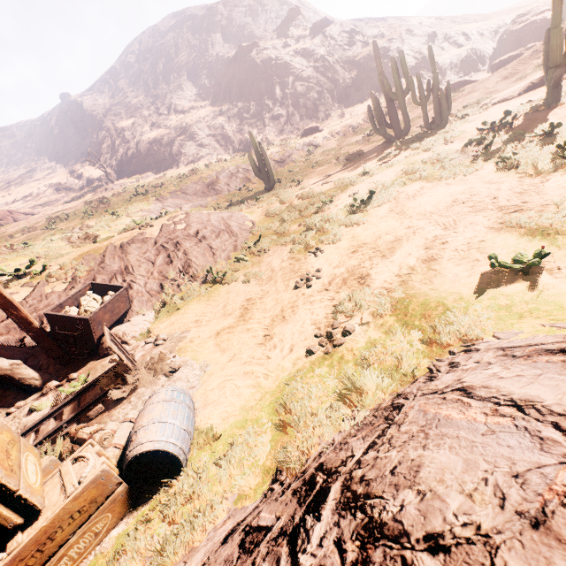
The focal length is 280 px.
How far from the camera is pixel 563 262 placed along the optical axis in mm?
3824

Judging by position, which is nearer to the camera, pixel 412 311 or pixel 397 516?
pixel 397 516

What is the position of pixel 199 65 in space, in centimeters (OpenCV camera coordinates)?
(-1945, -5054, 6588)

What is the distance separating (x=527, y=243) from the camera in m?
4.45

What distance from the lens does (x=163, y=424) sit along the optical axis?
318 cm

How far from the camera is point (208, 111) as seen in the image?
2186 inches

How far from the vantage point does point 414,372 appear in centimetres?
280

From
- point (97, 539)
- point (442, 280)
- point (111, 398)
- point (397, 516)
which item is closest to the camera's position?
point (397, 516)

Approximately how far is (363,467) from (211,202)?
2438 cm

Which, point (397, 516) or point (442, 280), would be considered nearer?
point (397, 516)

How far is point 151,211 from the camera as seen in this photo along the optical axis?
67.9 ft

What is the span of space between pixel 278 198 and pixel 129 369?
13.1 m

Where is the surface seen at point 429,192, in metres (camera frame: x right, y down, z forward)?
(4.23, -2.62, 8.19)

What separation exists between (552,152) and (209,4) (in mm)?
98742

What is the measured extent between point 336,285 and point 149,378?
381 centimetres

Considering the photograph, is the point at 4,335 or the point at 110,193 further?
the point at 110,193

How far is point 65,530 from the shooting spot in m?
2.54

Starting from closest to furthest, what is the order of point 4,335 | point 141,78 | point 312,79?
1. point 4,335
2. point 312,79
3. point 141,78

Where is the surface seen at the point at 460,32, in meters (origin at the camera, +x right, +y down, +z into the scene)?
(26.14, -36.96, 41.72)

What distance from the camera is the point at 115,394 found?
457cm

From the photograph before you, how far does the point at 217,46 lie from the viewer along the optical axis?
6600 cm

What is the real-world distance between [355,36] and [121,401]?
2527 inches

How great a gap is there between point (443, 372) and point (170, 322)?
6.39 meters
